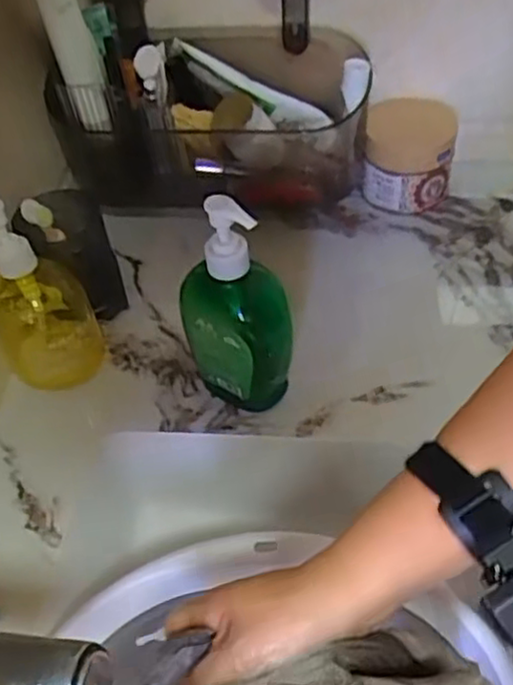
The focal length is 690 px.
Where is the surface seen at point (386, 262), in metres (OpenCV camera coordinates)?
(0.133, -0.077, 0.712)

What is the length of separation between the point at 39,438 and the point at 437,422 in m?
0.337

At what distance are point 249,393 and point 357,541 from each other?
23.1cm

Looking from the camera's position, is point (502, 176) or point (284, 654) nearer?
point (284, 654)

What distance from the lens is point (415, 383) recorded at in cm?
59.7

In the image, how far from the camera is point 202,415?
1.937 feet

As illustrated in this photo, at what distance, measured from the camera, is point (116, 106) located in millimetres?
692

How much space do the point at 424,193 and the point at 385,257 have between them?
8.0 cm

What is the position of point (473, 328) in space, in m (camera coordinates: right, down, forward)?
(0.203, -0.010, 0.642)

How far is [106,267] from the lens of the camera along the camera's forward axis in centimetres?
68.9

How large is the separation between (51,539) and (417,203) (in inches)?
19.36

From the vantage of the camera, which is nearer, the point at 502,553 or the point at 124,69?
the point at 502,553

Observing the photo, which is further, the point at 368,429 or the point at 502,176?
the point at 502,176

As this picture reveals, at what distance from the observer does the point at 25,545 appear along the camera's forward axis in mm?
516

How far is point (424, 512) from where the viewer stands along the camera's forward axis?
0.335 metres

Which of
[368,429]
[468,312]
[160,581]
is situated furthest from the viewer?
[468,312]

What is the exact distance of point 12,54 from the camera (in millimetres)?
667

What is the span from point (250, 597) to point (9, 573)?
24.7cm

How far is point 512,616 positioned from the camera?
326 millimetres

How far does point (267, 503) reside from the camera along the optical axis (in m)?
0.606

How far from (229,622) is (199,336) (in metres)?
0.263

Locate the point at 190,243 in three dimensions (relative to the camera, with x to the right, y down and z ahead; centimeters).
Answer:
(-6.9, -10.1, 76.2)

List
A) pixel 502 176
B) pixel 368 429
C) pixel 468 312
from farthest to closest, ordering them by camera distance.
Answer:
pixel 502 176 → pixel 468 312 → pixel 368 429
